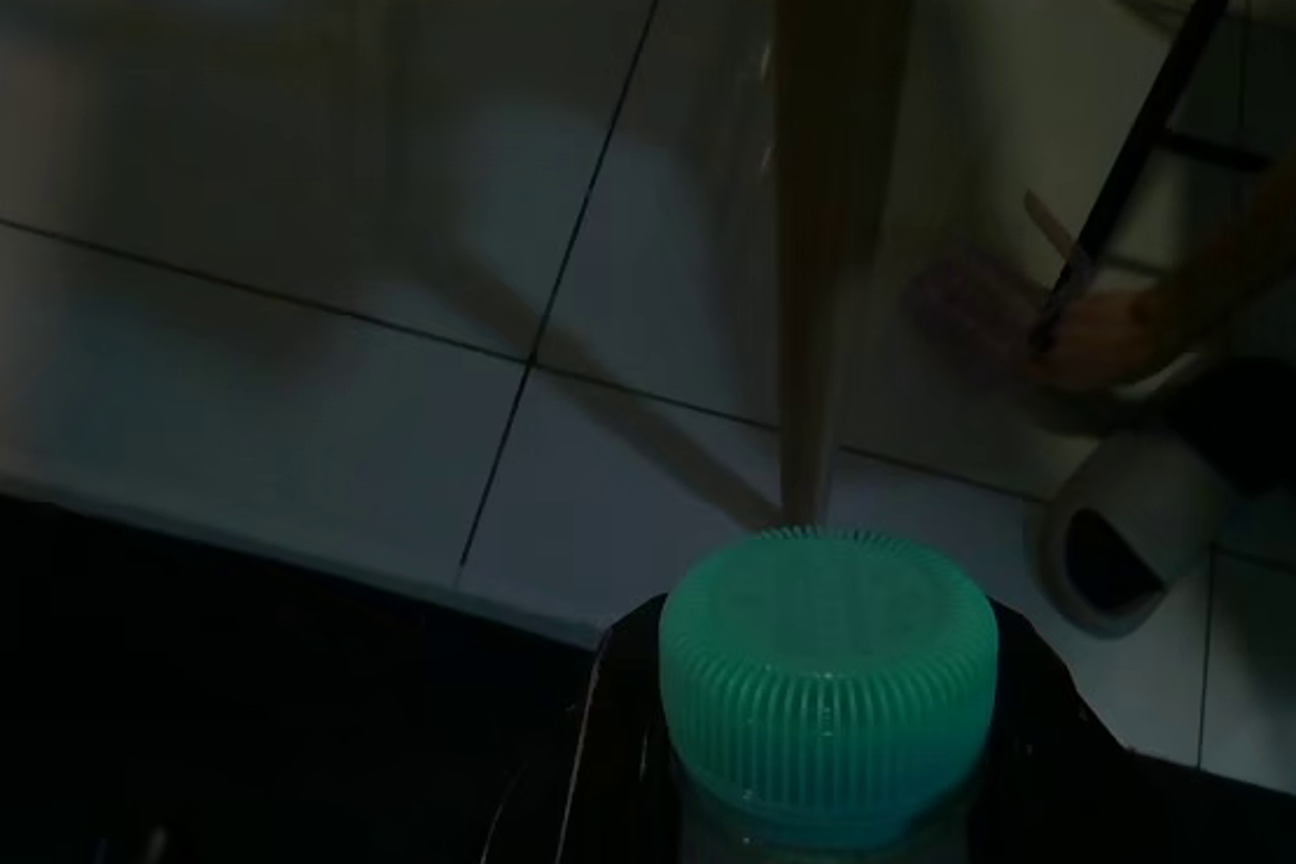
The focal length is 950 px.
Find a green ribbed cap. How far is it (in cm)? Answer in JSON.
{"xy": [830, 683], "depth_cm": 6.5}
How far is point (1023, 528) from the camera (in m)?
0.649
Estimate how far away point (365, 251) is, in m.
0.662
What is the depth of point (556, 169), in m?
0.703
